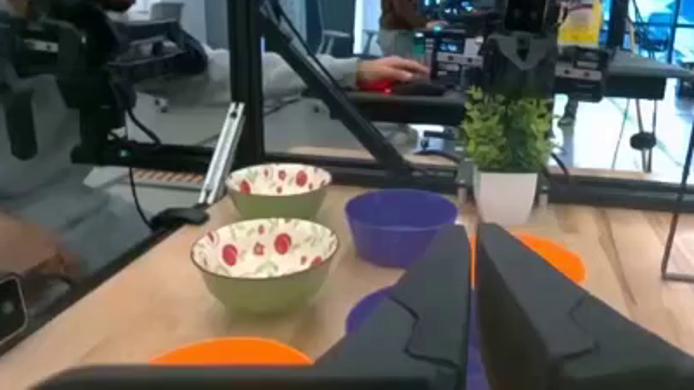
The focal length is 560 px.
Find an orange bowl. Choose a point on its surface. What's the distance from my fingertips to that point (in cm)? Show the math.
Where the fingertips would meet: at (477, 249), depth ≈ 10.9 cm
Orange bowl: at (220, 352), depth ≈ 34.5 cm
Ahead = object depth - fingertip depth = 34.5 - 10.9 = 23.6 cm
Right of the fingertips ≈ -13.5 cm
Down from the fingertips ≈ 10.4 cm
Straight-line distance = sqrt(ahead^2 + right^2 + down^2) = sqrt(23.6^2 + (-13.5)^2 + 10.4^2) = 29.1 cm
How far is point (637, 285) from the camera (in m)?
0.540
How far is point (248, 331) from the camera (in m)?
0.437
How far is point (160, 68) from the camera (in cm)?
85.9
